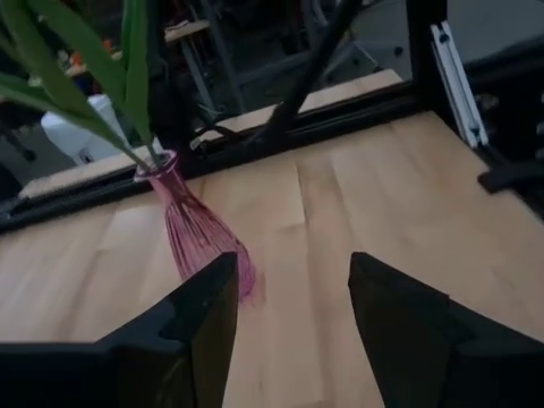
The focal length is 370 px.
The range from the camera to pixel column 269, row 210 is 43.1 cm.
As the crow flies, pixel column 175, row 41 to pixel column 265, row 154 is 206.2 cm.
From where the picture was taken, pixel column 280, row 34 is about 305.2 cm away.
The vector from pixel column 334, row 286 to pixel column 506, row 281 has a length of 12.8 cm.
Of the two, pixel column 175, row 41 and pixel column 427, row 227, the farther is pixel column 175, row 41.
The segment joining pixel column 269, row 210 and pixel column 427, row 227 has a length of 17.4 cm.
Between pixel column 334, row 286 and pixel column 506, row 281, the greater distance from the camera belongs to pixel column 334, row 286.
